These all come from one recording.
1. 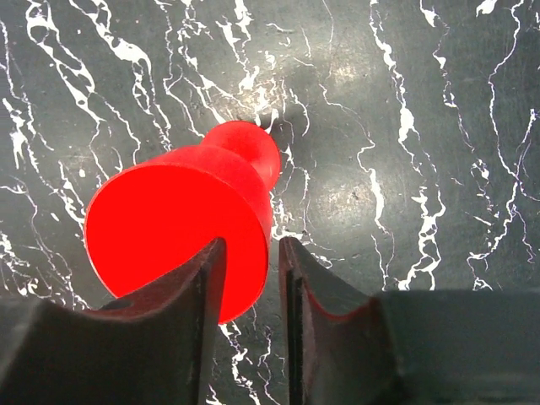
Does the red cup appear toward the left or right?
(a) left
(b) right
a
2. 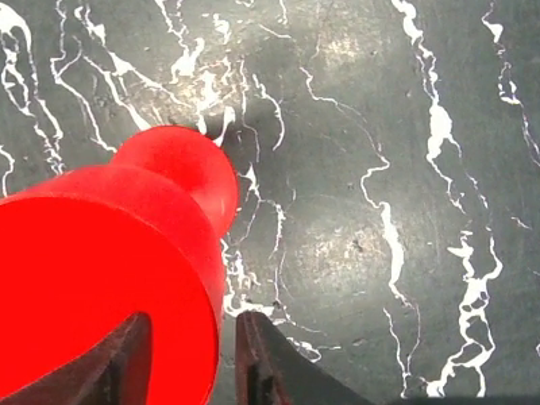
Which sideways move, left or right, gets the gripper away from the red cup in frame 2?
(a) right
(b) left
a
